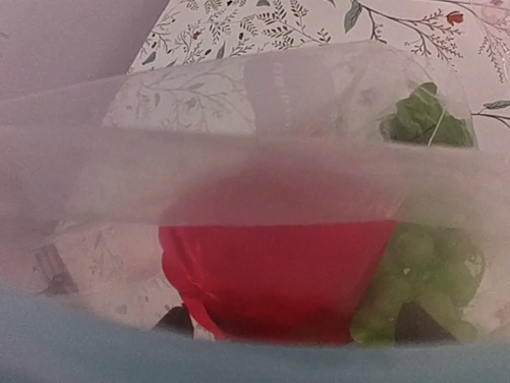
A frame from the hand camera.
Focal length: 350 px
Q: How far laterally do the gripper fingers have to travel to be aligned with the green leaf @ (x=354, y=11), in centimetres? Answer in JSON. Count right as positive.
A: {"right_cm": 6.3}
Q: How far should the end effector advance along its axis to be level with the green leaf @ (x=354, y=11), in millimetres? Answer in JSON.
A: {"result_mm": 276}
